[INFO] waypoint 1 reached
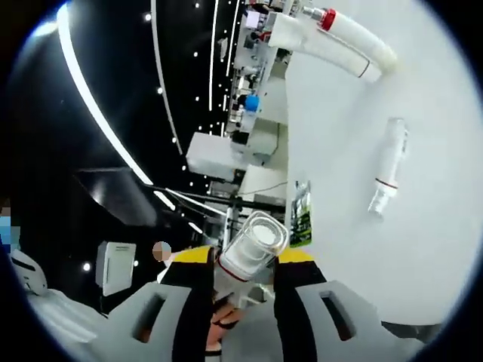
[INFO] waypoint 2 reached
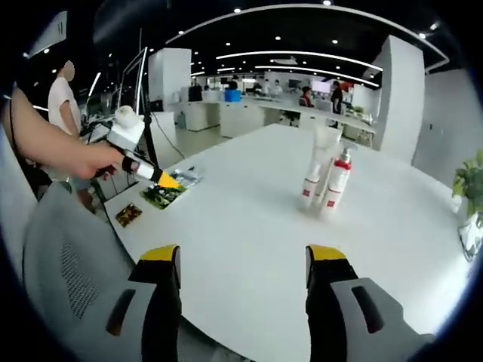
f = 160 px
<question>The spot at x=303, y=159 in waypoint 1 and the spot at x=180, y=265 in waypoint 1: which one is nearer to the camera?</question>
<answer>the spot at x=180, y=265 in waypoint 1</answer>
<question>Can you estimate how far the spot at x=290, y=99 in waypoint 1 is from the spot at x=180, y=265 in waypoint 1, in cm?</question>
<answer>about 79.9 cm</answer>
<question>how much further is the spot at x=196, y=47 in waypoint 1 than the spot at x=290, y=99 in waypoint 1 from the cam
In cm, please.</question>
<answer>about 235.5 cm</answer>
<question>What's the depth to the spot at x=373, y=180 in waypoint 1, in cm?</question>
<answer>about 17.1 cm</answer>
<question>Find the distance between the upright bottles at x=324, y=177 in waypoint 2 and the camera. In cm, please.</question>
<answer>about 29.9 cm</answer>
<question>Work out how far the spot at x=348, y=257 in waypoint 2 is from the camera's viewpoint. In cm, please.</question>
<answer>about 22.4 cm</answer>
